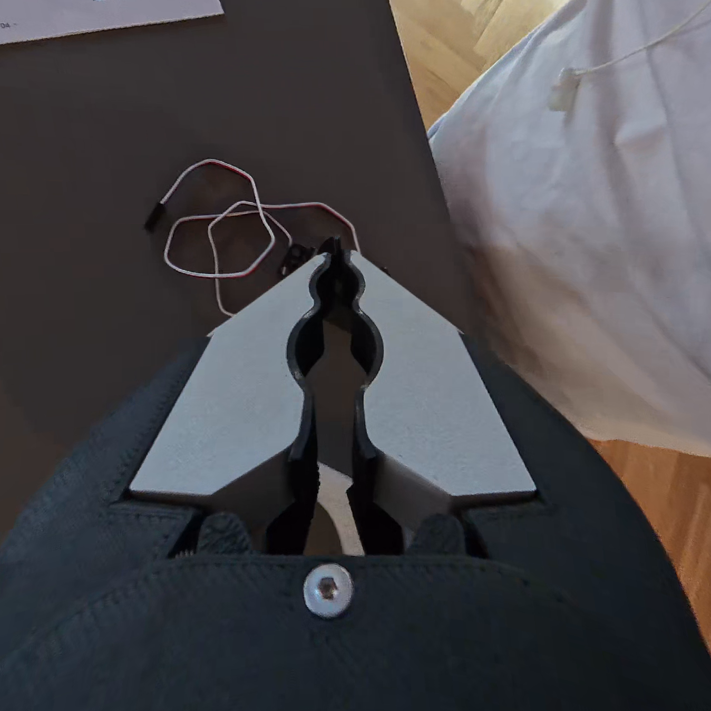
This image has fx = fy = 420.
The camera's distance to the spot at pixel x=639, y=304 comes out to 0.180 metres.
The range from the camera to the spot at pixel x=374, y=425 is 0.078 metres.
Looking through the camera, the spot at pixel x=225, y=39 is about 0.207 metres away.
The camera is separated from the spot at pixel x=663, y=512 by 1.656 metres.
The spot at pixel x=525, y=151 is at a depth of 0.199 metres.
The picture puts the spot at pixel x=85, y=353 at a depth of 0.189 metres.
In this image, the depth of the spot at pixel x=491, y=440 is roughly 0.076 metres.
